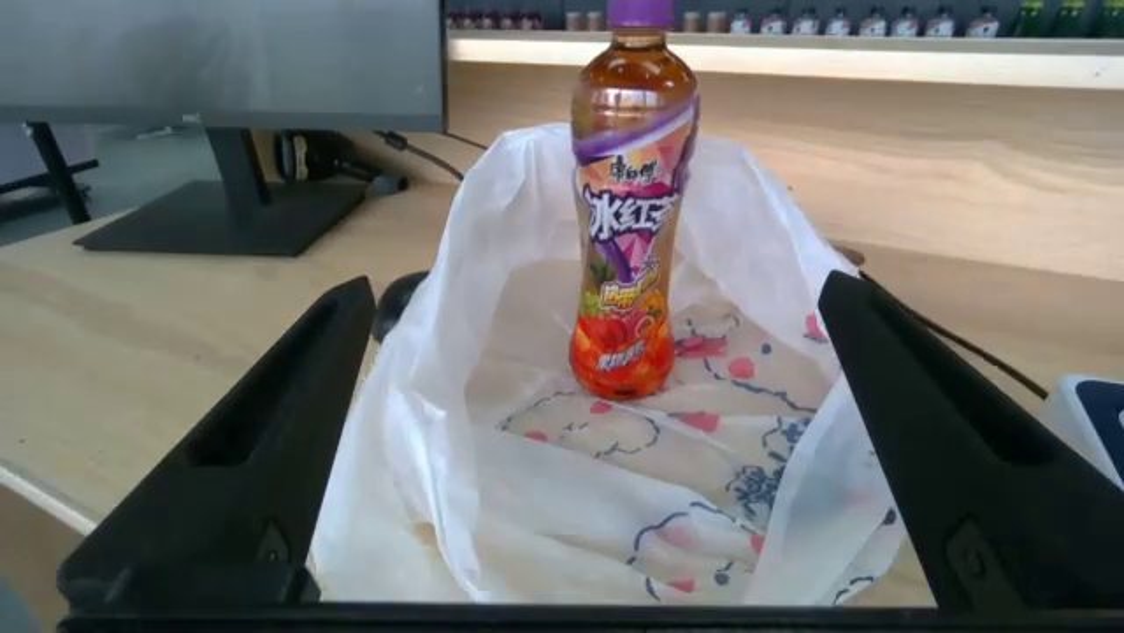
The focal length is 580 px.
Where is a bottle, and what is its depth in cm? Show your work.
Pixel: (627, 210)
Endpoints: (576, 199), (679, 199)
Apparent size = 679 - 576 = 103 px
True size ≈ 5.2 cm
Distance from the camera = focal length × true size / apparent size = 580 × 5.2 / 103 = 29.3 cm
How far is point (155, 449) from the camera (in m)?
0.32
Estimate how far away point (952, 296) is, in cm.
46.3
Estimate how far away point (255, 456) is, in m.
0.08
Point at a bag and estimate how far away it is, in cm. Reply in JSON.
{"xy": [510, 510], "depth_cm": 26.4}
